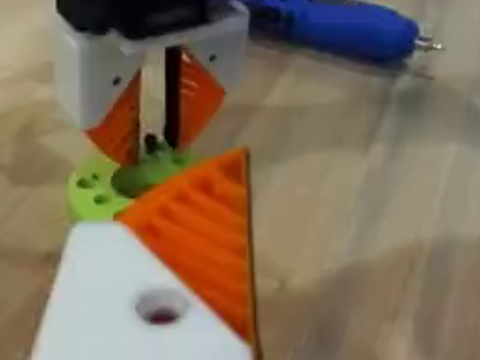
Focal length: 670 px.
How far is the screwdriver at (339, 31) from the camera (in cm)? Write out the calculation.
Real span ~ 4.6 cm
Edges: (335, 54), (346, 0)
Apparent span = sqrt((346 - 335)**2 + (54 - 0)**2) = 55 px
Distance from the camera = focal length * real span / apparent span = 670 * 4.6 / 55 = 56.0 cm
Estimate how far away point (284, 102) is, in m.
0.518
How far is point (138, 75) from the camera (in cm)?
37.1
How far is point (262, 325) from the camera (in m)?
0.348
